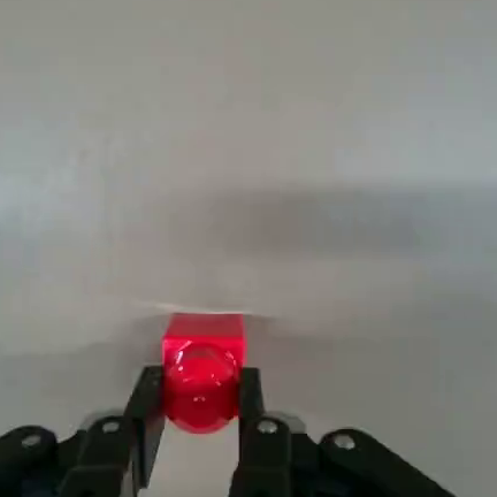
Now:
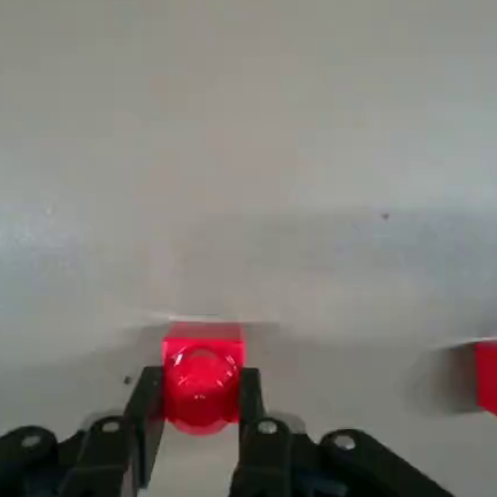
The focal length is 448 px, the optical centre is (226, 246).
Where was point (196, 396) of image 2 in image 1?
moved
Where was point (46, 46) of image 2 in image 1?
out of view
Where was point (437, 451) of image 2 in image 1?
out of view
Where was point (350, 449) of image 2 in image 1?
on the gripper
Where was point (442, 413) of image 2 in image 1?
out of view
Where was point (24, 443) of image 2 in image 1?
on the gripper
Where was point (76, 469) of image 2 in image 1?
on the gripper
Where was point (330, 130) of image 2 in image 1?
out of view
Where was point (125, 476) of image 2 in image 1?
on the gripper
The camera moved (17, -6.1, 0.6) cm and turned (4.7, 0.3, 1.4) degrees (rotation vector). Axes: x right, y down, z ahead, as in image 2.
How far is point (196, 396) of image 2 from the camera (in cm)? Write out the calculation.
Same point in image 1: it moved, so can't triangulate
Estimated depth: about 14.5 cm
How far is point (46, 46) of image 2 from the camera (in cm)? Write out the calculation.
Same point in image 1: out of view, so can't triangulate
Estimated depth: about 19.1 cm
